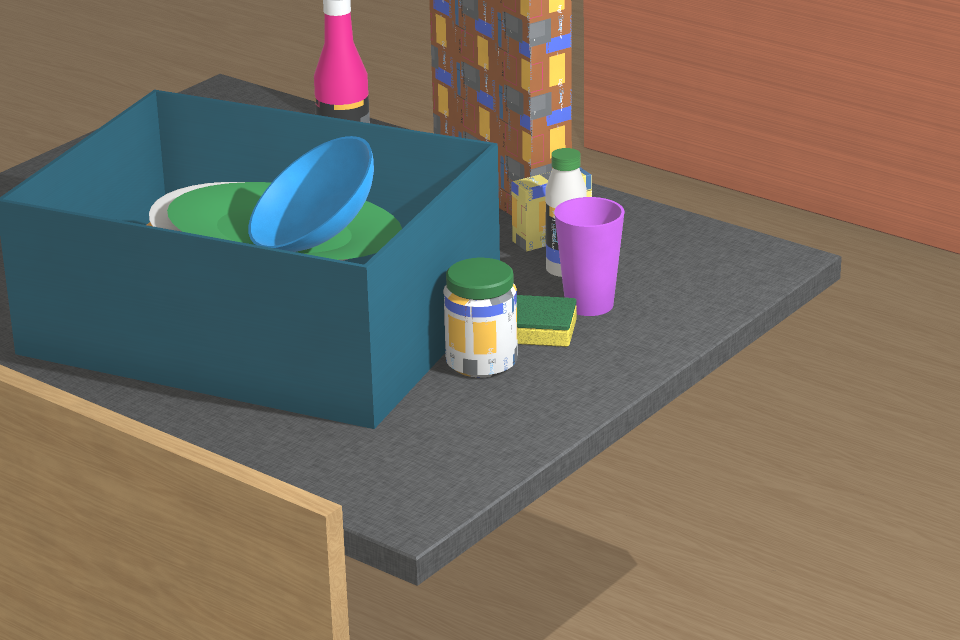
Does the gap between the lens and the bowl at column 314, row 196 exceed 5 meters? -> no
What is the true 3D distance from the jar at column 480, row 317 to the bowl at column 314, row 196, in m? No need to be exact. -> 0.2 meters
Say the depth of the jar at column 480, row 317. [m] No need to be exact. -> 2.3 meters
